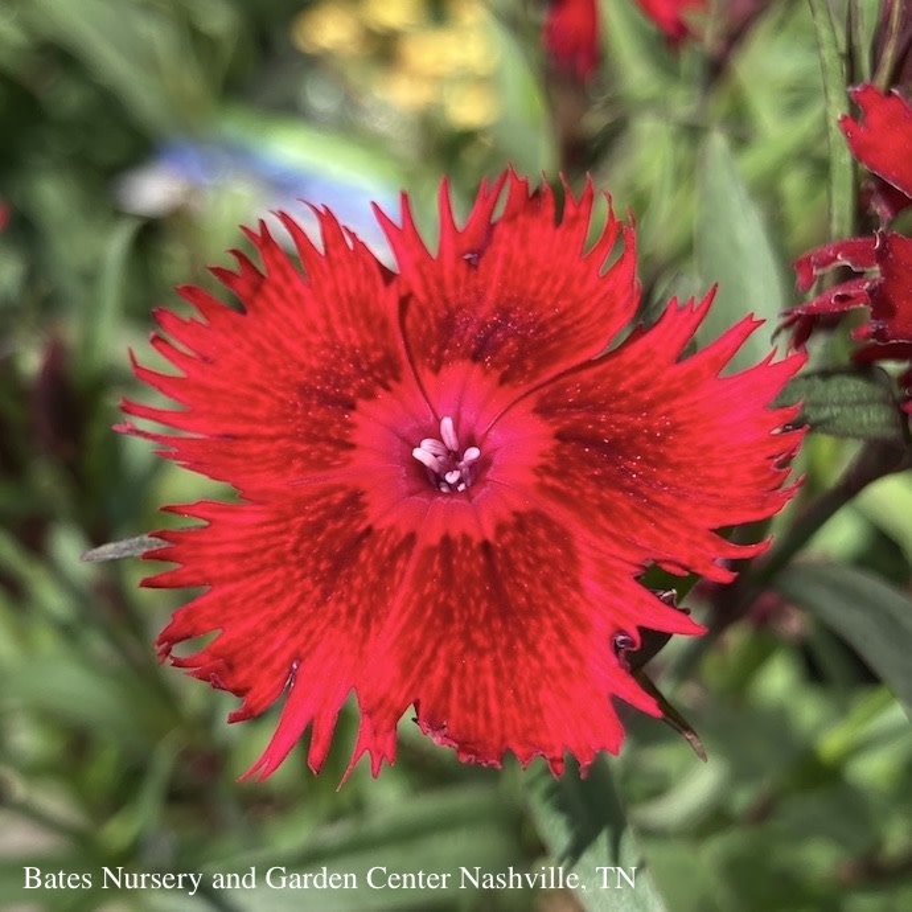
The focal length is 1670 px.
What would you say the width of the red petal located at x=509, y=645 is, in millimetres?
approximately 18 millimeters
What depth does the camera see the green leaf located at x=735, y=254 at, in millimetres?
approximately 117 millimeters
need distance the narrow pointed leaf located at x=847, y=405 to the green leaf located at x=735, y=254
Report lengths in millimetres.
approximately 23 millimeters
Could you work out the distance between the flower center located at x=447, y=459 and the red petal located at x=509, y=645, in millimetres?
approximately 17 millimeters
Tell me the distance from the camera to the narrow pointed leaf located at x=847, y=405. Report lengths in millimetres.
approximately 98 millimeters
